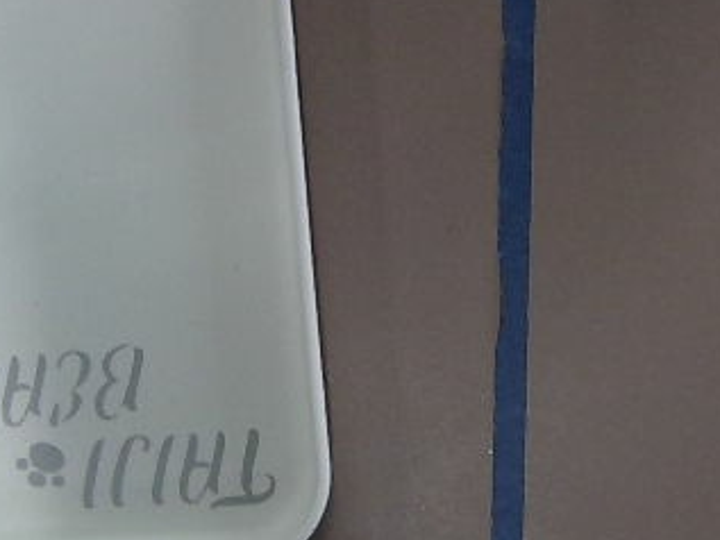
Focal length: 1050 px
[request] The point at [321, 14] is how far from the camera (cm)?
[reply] 31.9
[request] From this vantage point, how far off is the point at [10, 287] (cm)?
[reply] 34.0
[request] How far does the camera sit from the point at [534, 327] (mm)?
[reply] 332
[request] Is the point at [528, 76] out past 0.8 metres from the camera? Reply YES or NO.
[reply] NO
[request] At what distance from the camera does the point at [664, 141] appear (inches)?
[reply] 12.6
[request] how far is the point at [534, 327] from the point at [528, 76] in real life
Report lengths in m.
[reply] 0.079
